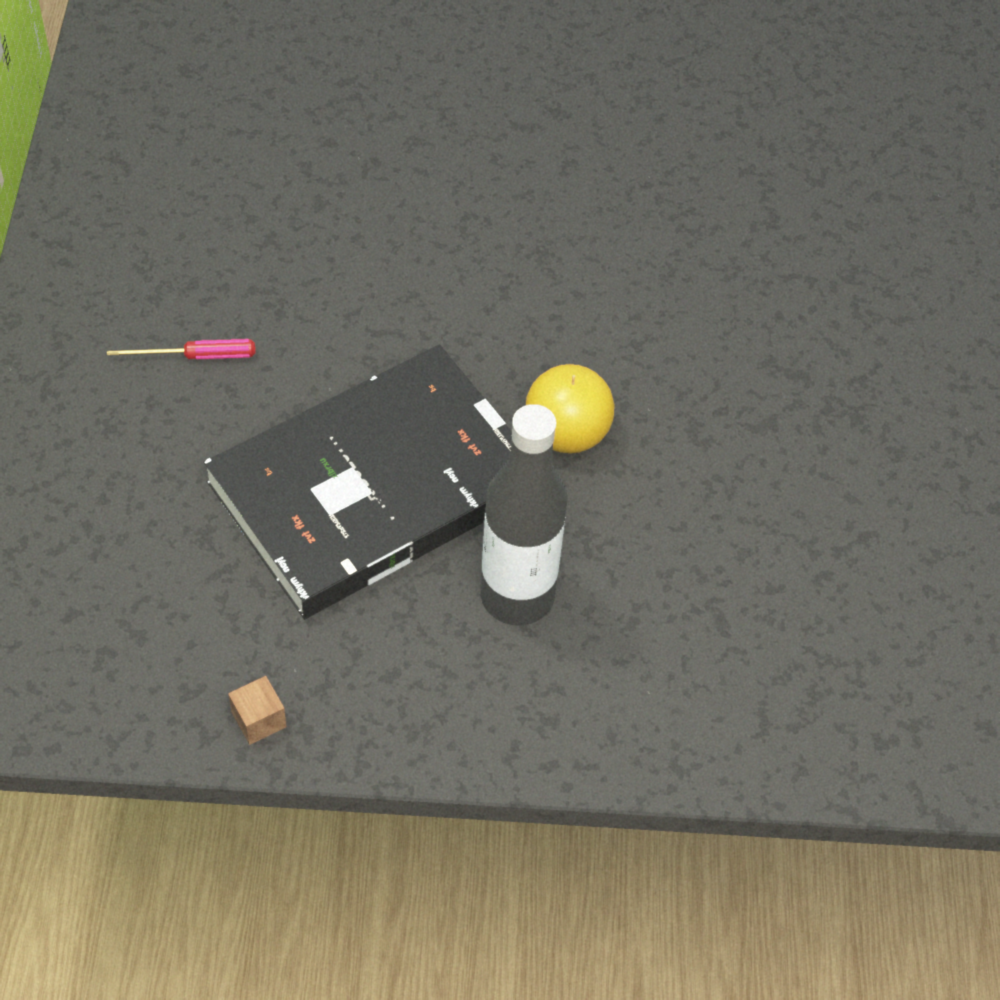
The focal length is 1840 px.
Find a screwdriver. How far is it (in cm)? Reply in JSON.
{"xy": [205, 349], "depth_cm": 157.7}
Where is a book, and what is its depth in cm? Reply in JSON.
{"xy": [365, 479], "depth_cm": 149.2}
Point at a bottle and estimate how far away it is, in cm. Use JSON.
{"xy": [524, 524], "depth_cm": 133.7}
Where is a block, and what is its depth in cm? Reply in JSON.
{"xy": [257, 710], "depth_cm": 136.8}
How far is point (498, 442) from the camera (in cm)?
151.8
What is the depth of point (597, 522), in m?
1.513
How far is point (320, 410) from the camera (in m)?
1.529
